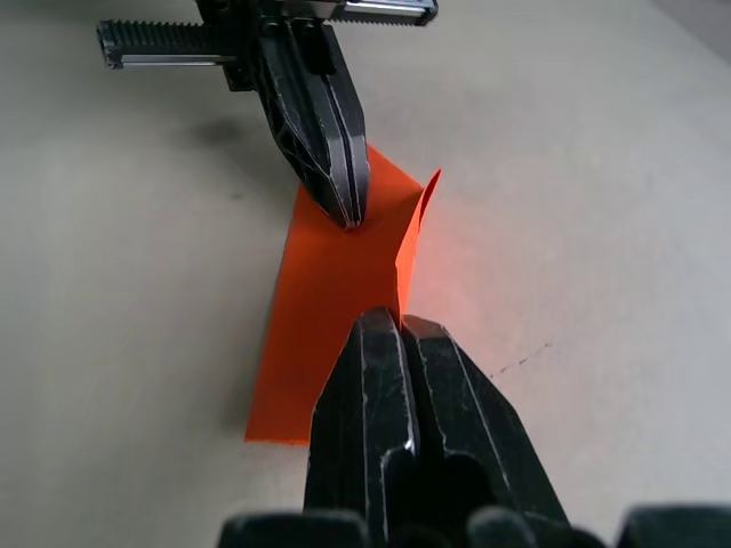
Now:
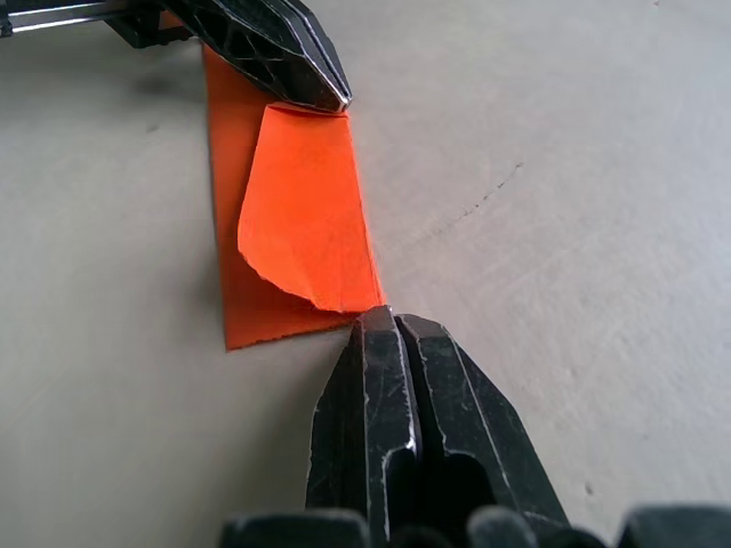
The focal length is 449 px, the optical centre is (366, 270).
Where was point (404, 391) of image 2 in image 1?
on the gripper
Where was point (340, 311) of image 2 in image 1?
hidden
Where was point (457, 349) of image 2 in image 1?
on the gripper
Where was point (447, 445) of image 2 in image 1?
on the gripper
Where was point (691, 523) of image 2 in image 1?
on the gripper
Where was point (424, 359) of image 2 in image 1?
on the gripper
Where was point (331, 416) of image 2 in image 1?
on the gripper
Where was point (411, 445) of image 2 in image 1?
on the gripper
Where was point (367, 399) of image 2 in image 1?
on the gripper
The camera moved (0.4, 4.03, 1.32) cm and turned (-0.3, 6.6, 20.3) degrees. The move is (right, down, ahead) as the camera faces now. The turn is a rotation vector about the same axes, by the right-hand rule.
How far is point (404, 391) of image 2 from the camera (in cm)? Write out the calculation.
In image 1: it moves with the camera, so can't triangulate
Depth by eye ≈ 6.7 cm
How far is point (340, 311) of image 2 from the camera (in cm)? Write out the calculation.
In image 1: hidden, so can't triangulate
Depth by eye ≈ 10.8 cm
